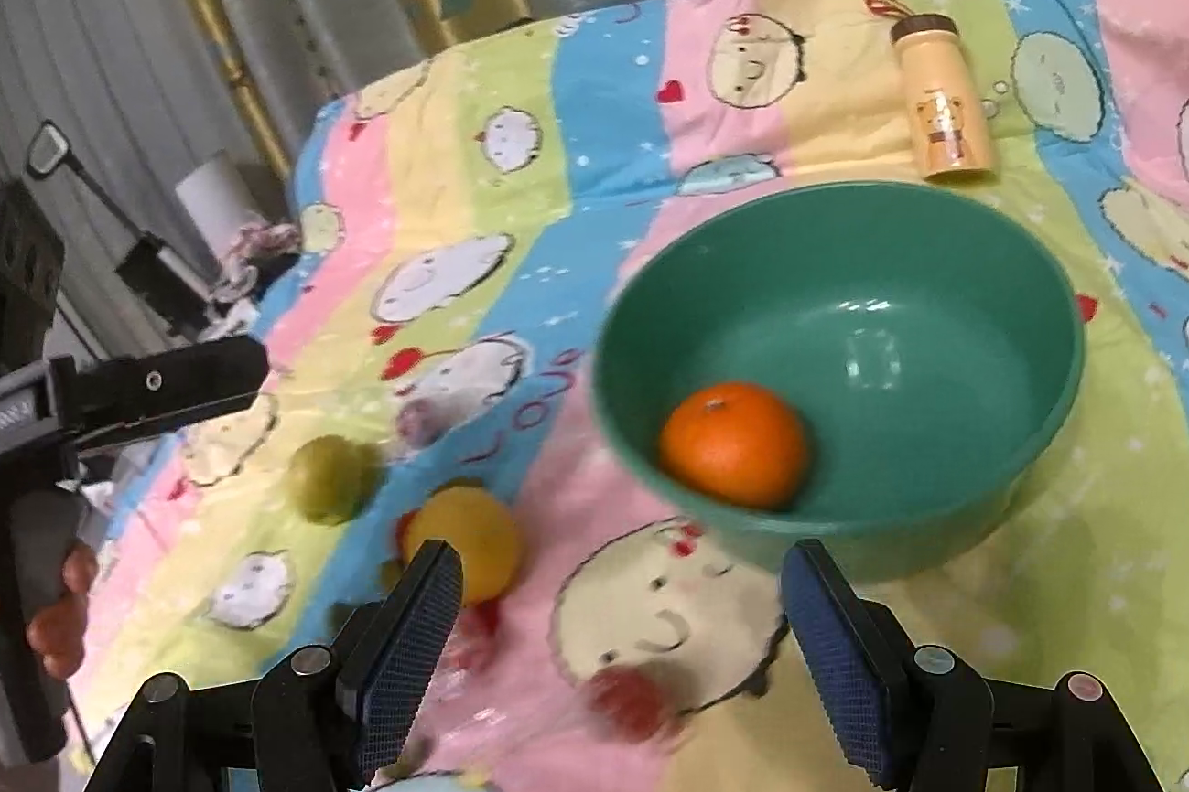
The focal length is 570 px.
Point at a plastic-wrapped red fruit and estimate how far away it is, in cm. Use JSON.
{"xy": [636, 709], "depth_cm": 17.6}
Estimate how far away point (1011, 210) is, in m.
0.34
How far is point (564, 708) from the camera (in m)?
0.20
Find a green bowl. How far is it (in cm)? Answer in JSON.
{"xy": [911, 321], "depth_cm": 27.5}
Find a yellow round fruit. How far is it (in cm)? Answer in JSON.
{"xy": [463, 515], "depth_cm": 24.6}
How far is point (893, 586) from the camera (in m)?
0.20
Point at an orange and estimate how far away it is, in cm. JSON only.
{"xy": [732, 440], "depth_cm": 21.8}
